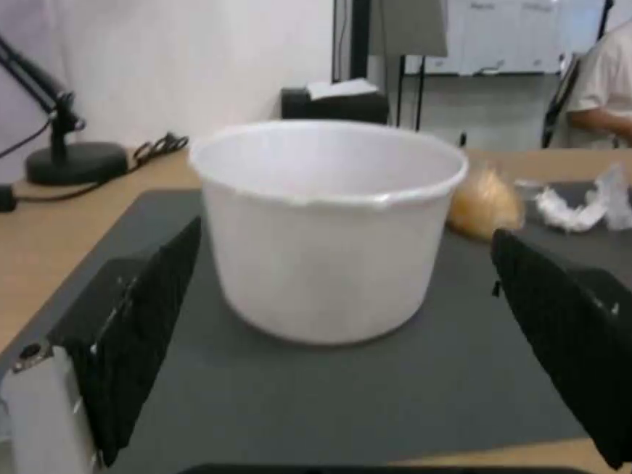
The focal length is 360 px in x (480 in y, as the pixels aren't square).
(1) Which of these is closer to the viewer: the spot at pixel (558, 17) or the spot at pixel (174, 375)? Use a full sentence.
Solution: Of the spot at pixel (558, 17) and the spot at pixel (174, 375), the camera is closer to the spot at pixel (174, 375).
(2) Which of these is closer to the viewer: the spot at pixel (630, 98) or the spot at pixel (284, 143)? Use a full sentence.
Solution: Of the spot at pixel (630, 98) and the spot at pixel (284, 143), the camera is closer to the spot at pixel (284, 143).
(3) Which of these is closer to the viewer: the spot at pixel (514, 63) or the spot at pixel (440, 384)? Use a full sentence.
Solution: Of the spot at pixel (514, 63) and the spot at pixel (440, 384), the camera is closer to the spot at pixel (440, 384).
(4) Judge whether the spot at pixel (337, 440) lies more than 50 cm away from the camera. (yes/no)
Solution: no
